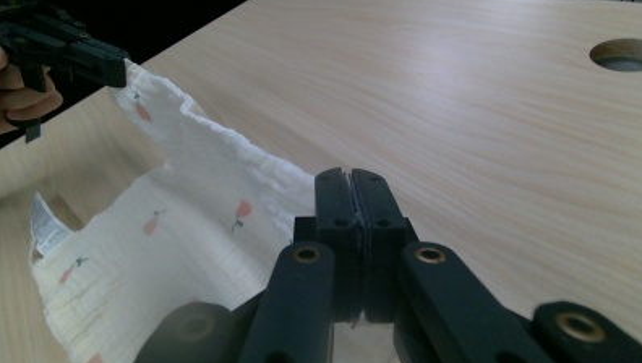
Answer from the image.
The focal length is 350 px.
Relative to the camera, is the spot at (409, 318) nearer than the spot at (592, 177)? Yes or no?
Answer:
yes
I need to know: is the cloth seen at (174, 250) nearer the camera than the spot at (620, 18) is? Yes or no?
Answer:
yes
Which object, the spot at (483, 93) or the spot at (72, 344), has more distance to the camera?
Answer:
It would be the spot at (483, 93).
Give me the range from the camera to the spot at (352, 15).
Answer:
The spot at (352, 15) sits about 46.9 cm away.
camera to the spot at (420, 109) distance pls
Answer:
31.1 cm from the camera.
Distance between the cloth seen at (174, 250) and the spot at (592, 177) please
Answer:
Estimated: 29.8 cm.
